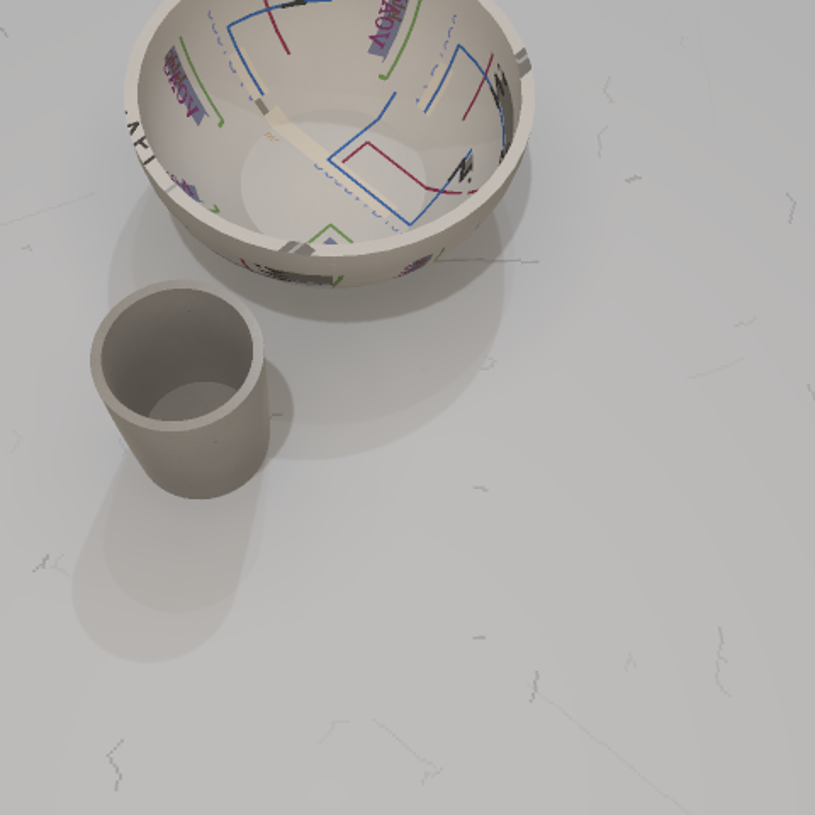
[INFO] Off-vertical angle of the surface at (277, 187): 90 degrees
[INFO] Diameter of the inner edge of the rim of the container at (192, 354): 0.03 m
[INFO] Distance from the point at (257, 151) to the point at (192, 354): 0.07 m
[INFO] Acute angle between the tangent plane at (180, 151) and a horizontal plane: 56 degrees
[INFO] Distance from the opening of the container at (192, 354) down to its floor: 0.04 m
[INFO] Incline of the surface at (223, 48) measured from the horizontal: 63 degrees
